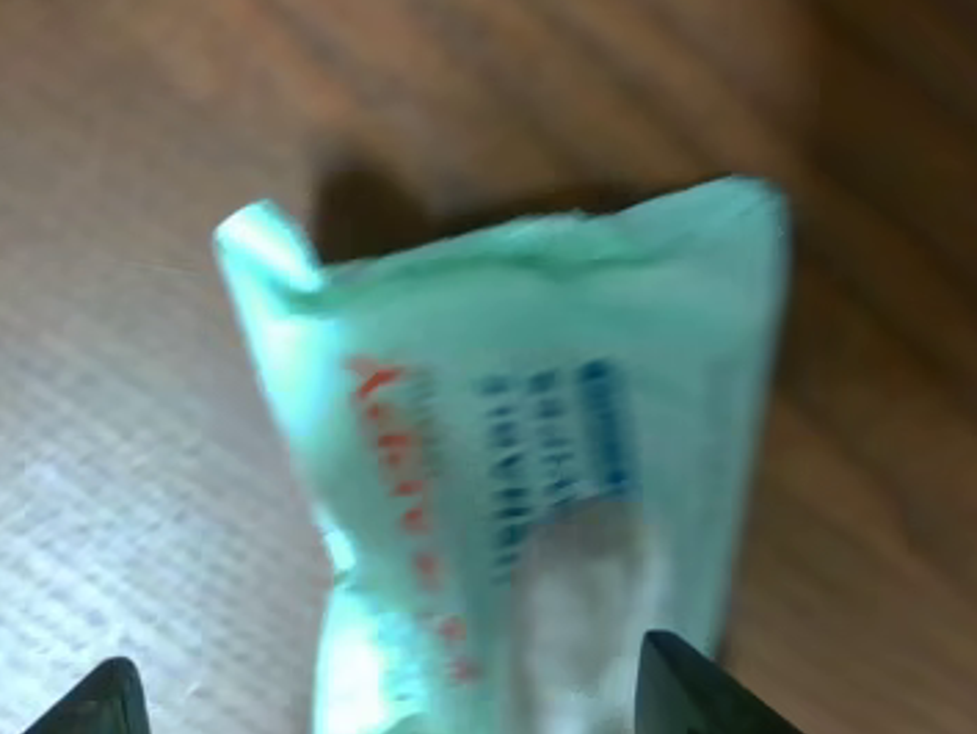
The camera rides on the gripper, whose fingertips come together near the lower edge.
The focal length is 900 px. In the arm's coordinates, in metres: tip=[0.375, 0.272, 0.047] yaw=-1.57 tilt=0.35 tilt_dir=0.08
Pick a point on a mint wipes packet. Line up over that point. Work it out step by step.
Mint wipes packet: at (517, 371)
Spot straight below the gripper: (372, 677)
Offset right in the picture ≈ 0.016 m
Offset up in the picture ≈ 0.038 m
Picture right, in the arm's axes = (cos(yaw), sin(yaw)) = (cos(-1.57), sin(-1.57)) = (0.001, -1.000)
Picture up, in the arm's axes = (-sin(yaw), cos(yaw)) = (1.000, 0.001)
Move = offset right × picture right + offset up × picture up = 0.016 × (0.001, -1.000) + 0.038 × (1.000, 0.001) = (0.038, -0.016) m
Goal = tip + move = (0.375, 0.272) + (0.038, -0.016) = (0.413, 0.256) m
Distance to move = √(0.038² + (-0.016)²) = 0.041 m
Lined up already (within 0.02 m)? 0.041 ≥ 0.02, so no
